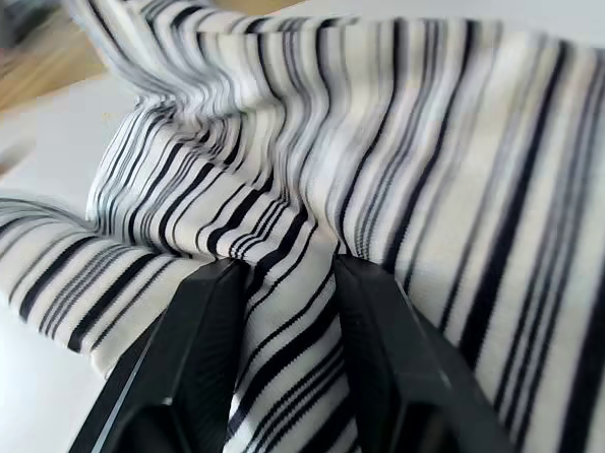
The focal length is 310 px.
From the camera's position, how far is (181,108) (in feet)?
0.472

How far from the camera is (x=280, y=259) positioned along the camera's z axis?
9.2 cm

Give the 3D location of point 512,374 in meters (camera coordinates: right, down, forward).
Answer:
(0.044, 0.031, 0.065)

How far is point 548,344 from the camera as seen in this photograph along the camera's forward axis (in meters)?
0.067

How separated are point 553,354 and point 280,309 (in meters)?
0.063

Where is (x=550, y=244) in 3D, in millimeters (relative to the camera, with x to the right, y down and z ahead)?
(58, 4, 73)

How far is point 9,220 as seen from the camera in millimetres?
111

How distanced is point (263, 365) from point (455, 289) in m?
0.052

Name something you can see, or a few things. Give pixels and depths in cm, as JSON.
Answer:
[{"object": "striped cloth", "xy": [460, 166], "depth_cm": 8.7}]

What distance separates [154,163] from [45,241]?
50 millimetres

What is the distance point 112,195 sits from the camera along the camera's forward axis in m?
0.132

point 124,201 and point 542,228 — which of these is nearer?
point 542,228

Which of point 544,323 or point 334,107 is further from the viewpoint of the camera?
point 334,107

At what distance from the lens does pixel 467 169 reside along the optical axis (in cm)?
8.6

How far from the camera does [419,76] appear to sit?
95 millimetres

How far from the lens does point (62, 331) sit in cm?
8.8

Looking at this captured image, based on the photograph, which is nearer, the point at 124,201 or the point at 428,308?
the point at 428,308

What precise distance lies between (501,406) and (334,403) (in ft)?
0.118
